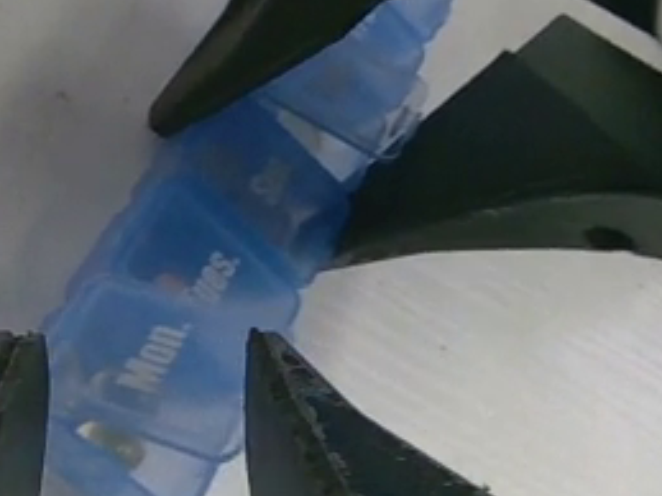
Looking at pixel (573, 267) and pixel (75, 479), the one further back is pixel (573, 267).
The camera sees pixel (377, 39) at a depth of 9.4in.
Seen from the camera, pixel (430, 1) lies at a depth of 10.3in.
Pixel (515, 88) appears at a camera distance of 8.1in.
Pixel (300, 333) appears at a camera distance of 9.1in.
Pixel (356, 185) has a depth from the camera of 8.7in.
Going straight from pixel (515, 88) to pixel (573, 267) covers 4.6in.
